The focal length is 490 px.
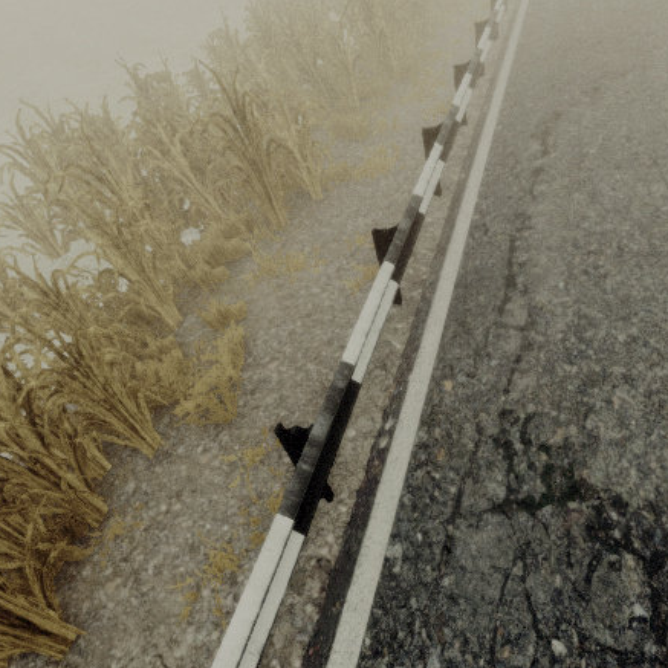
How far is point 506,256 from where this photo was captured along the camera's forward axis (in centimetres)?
468

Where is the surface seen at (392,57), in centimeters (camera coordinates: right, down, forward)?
(118, -554, 924)

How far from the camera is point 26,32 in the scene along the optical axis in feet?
97.3

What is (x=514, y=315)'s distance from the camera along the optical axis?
412 centimetres

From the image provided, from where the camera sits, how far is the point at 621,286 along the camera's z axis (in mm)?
3971

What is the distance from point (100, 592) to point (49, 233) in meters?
5.63

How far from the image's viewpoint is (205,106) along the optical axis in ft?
25.5

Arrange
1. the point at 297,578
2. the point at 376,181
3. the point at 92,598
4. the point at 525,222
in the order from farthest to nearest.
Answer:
the point at 376,181 > the point at 525,222 > the point at 92,598 > the point at 297,578

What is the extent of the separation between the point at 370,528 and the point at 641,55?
26.7ft

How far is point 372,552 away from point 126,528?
1.96 metres

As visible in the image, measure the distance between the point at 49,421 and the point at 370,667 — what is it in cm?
265

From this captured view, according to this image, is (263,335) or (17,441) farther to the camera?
(263,335)

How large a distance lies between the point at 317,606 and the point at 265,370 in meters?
2.11

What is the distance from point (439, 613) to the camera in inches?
112

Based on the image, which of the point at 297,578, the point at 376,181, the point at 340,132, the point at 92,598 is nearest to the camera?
the point at 297,578

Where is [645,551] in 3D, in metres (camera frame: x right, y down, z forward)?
(1.75, 1.21, 2.68)

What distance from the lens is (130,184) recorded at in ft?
17.1

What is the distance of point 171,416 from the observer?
465cm

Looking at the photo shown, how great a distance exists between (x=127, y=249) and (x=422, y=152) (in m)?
4.31

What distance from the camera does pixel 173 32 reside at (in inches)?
789

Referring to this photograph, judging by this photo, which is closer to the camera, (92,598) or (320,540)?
(320,540)

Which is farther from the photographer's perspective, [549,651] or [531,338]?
[531,338]

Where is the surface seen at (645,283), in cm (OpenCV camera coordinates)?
(268, -44, 391)
